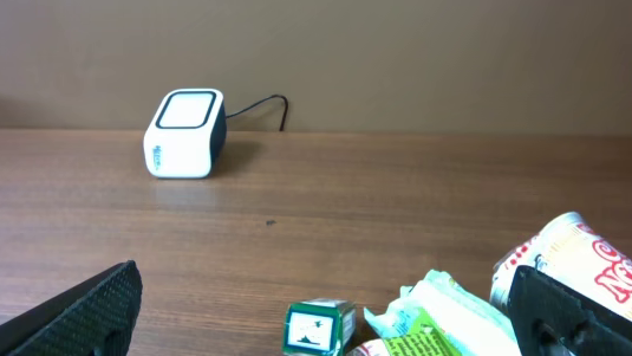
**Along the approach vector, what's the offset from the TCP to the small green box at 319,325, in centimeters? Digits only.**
7.5

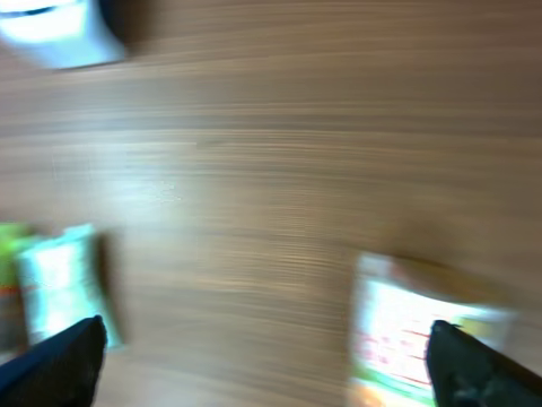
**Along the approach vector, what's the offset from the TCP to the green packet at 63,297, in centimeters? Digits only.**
20.6

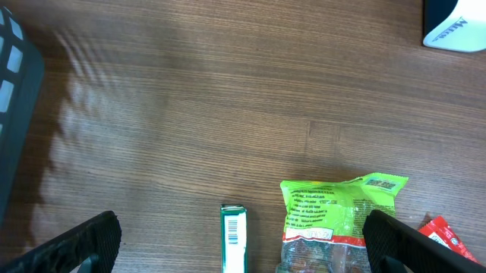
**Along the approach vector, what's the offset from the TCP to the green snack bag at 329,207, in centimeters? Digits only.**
11.5

